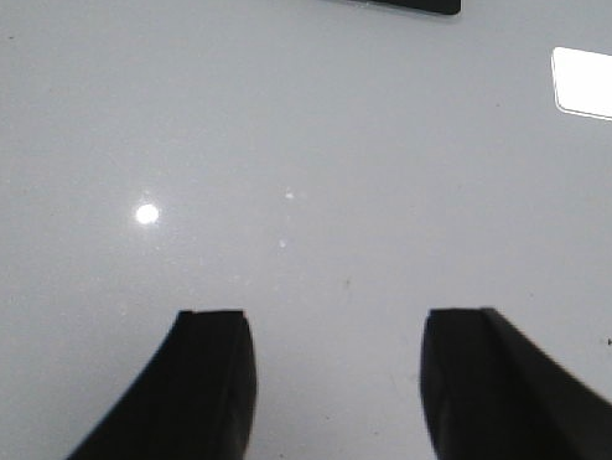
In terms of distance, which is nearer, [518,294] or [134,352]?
[134,352]

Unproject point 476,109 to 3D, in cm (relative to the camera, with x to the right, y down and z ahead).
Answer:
(12.2, -8.6, 43.0)

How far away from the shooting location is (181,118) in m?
0.403

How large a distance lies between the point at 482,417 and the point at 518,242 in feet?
1.013

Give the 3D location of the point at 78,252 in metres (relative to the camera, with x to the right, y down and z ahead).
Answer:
(-0.127, 0.012, 0.347)

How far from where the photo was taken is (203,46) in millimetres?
440

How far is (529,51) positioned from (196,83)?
25.9 centimetres

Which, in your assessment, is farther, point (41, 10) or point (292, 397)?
point (41, 10)

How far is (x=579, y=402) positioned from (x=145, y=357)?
271 mm

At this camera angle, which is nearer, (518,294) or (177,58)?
(518,294)

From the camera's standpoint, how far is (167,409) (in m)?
0.086

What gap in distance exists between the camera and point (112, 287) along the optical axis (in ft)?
1.109

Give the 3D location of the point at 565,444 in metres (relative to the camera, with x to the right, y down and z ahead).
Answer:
(0.030, 0.025, 0.072)

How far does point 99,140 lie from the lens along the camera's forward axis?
0.388 metres

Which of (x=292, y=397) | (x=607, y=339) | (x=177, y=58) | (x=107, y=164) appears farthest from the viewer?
(x=177, y=58)

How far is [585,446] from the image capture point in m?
0.070

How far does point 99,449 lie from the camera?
7.9 cm

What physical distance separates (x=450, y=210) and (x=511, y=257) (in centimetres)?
4.6

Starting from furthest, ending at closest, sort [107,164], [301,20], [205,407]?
[301,20] > [107,164] > [205,407]

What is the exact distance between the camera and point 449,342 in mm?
101

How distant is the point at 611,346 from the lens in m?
0.345

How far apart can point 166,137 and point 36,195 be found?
0.084 metres

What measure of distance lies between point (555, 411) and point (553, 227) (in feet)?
1.086
